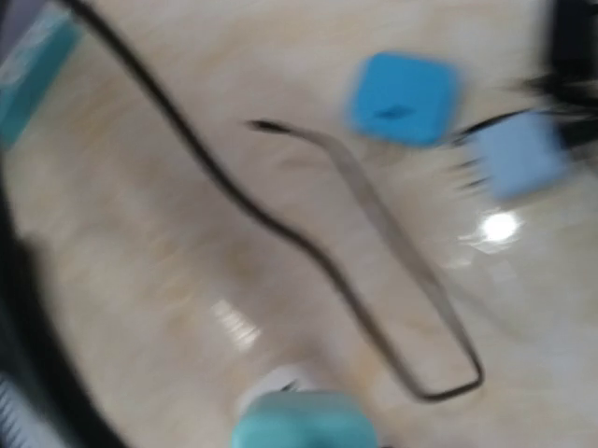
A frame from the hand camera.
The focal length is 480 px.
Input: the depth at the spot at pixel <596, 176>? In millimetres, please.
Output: 248 mm
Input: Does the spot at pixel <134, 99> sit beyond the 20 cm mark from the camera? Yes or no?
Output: Yes
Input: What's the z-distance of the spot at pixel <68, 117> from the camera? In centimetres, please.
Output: 44.9 cm
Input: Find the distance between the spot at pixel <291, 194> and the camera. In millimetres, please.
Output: 327 mm
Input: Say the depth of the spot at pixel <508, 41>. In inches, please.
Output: 11.2 in
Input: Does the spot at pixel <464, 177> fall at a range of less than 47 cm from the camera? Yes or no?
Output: Yes
